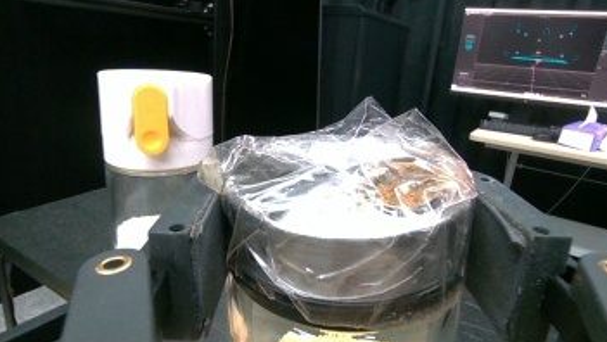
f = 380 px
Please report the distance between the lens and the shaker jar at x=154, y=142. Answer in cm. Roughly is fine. 18
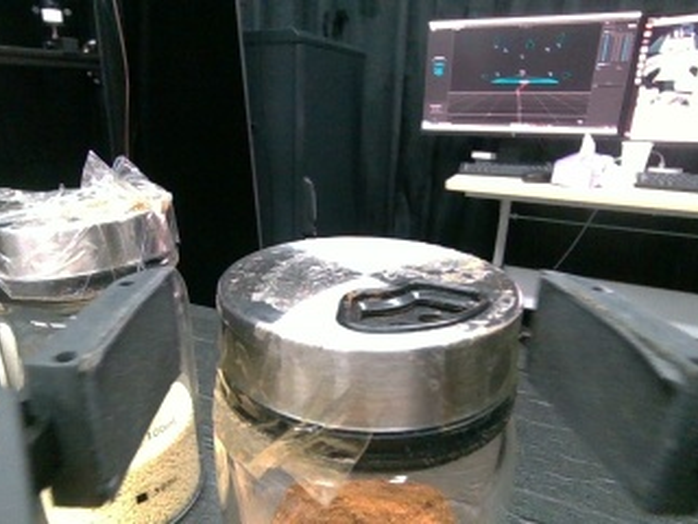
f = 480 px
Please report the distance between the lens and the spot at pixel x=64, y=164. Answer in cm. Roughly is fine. 125
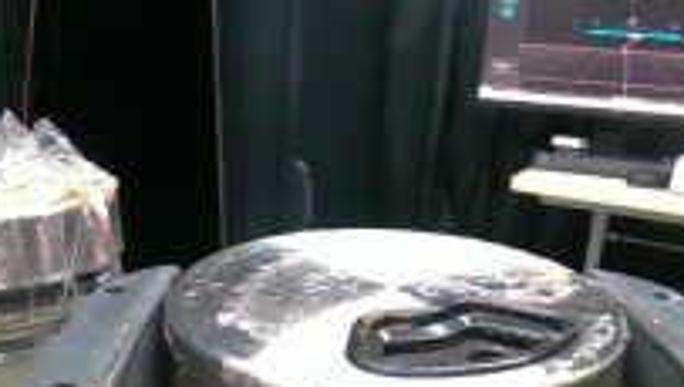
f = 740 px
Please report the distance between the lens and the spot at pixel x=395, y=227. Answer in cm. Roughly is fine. 214
